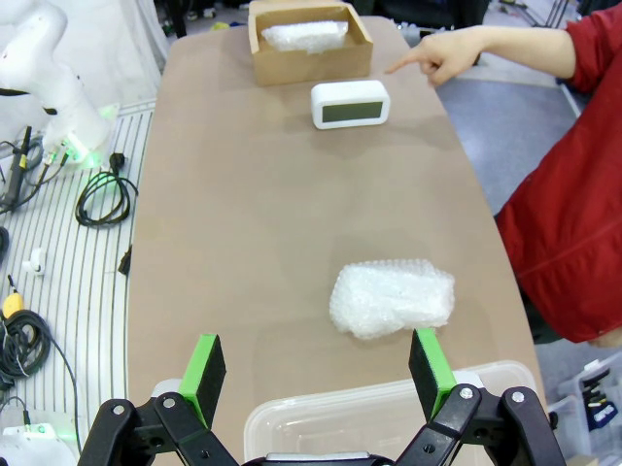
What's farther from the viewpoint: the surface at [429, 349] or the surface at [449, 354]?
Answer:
surface at [449, 354]
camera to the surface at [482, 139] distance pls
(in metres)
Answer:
1.84
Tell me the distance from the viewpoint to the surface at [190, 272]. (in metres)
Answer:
0.51
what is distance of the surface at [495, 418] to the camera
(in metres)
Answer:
0.08
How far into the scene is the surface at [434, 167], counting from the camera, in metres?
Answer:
0.59
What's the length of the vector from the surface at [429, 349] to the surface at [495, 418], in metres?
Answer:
0.04
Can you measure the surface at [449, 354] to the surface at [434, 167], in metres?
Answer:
0.32
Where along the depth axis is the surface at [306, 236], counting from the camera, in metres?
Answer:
0.53
